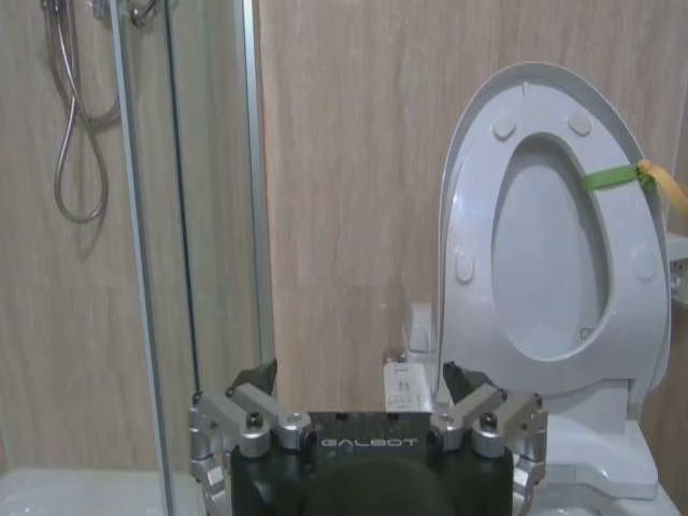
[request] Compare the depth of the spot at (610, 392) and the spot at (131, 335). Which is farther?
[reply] spot at (131, 335)
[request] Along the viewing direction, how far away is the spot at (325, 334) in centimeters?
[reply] 98.7
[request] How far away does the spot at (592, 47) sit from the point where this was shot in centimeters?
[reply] 86.4
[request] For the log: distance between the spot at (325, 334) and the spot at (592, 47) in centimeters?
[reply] 89.3
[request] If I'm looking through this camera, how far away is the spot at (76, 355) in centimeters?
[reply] 106.8
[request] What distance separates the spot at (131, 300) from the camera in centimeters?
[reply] 103.7
